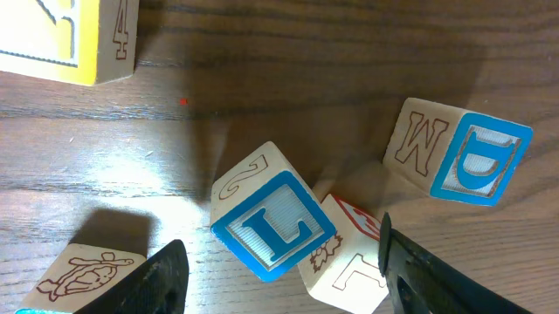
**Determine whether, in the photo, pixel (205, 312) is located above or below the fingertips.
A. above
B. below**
B. below

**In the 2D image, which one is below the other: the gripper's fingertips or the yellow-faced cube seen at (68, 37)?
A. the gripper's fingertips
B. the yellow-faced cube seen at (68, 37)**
A. the gripper's fingertips

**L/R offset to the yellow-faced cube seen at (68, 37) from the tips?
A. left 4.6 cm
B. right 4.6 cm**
A. left 4.6 cm

